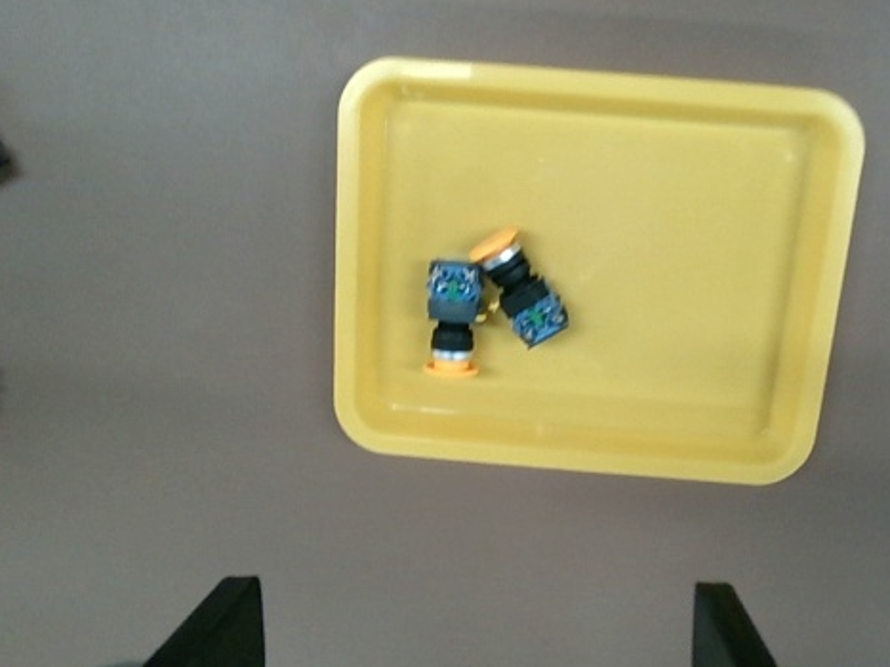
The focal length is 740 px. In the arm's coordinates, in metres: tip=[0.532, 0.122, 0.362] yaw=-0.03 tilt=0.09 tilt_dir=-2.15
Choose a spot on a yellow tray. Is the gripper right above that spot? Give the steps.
Yellow tray: pixel (679, 206)
Spot straight below the gripper: (537, 325)
Error right in the picture ≈ 0.097 m
Error up in the picture ≈ 0.076 m
Picture right, in the arm's axes = (cos(yaw), sin(yaw)) = (cos(-0.03), sin(-0.03)) = (1.000, -0.030)
Picture up, in the arm's axes = (-sin(yaw), cos(yaw)) = (0.030, 1.000)
Move = error right · picture right + error up · picture up = 0.097 · (1.000, -0.030) + 0.076 · (0.030, 1.000) = (0.099, 0.073) m
Target = tip + move = (0.532, 0.122) + (0.099, 0.073) = (0.631, 0.195) m
Distance to move = √(0.099² + 0.073²) = 0.123 m
Lined up (within 0.02 m)? 0.123 ≥ 0.02, so no
